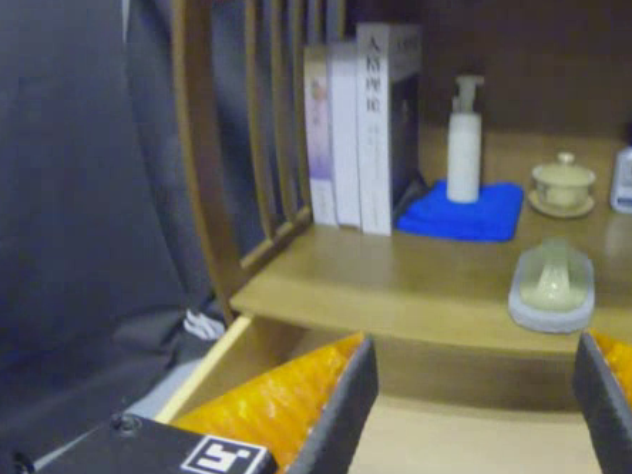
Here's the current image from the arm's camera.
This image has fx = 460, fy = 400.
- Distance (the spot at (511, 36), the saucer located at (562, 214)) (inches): 11
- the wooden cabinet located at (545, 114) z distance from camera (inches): 21
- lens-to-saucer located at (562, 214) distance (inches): 20
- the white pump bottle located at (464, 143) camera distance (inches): 22
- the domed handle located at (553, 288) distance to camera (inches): 14
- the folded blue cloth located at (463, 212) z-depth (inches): 22
